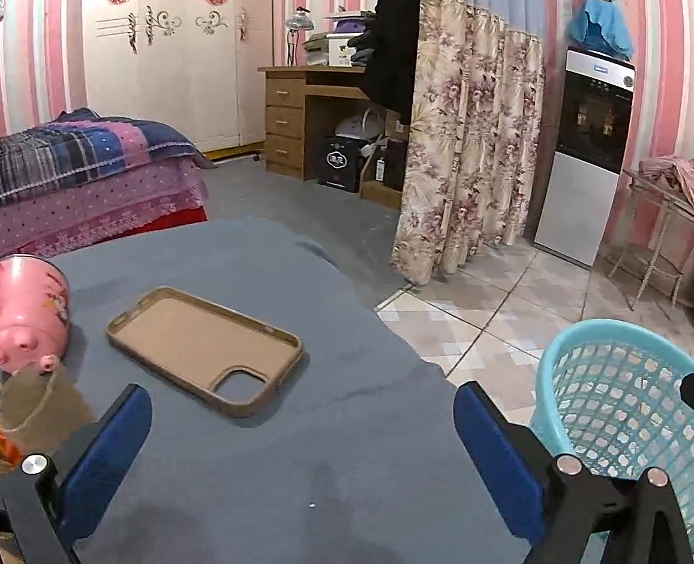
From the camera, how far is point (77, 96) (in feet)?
6.272

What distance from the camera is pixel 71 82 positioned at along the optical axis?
6.248 ft

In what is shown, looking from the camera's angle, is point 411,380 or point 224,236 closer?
point 411,380

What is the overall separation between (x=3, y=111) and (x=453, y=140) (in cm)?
294.9

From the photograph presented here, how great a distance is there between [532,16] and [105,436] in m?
1.659

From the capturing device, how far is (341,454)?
0.624ft

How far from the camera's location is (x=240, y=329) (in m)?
0.267

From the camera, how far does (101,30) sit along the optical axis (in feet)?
5.092

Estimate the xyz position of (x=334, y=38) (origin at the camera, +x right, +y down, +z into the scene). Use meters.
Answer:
(-0.033, -1.586, 2.044)

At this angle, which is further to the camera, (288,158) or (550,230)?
(288,158)

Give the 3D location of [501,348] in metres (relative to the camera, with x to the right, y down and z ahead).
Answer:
(0.471, 0.198, 1.044)

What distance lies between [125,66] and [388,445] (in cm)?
264.6

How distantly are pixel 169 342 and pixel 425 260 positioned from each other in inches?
39.50

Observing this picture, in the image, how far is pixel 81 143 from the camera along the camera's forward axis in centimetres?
87.3

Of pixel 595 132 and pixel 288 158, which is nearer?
pixel 595 132

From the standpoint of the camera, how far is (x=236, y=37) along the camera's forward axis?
2335 mm

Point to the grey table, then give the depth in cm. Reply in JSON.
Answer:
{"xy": [271, 533], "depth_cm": 14.6}

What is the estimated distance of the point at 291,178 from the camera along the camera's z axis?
231.5 cm
